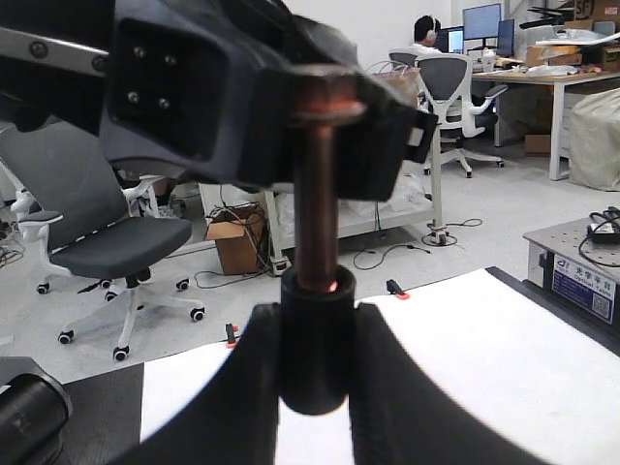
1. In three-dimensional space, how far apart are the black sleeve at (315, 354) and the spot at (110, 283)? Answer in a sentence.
From the black sleeve at (315, 354) to the spot at (110, 283) it is 2583 mm.
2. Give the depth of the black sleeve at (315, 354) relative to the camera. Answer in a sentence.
The depth of the black sleeve at (315, 354) is 108 mm.
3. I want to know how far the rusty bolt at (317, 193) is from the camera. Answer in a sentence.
The distance between the lens and the rusty bolt at (317, 193) is 104 mm.
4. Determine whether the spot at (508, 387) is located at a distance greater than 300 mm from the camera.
yes
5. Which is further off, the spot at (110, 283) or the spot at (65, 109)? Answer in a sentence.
Between the spot at (110, 283) and the spot at (65, 109), the more distant from the lens is the spot at (110, 283).
